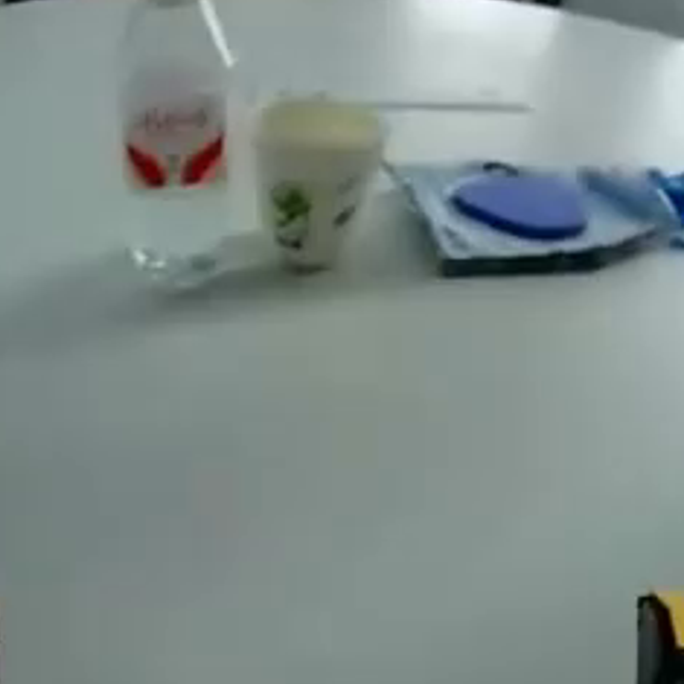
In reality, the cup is 6 cm wide.
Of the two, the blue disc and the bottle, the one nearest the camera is the bottle.
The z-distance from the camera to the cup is 30 cm.
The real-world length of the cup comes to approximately 10 cm.
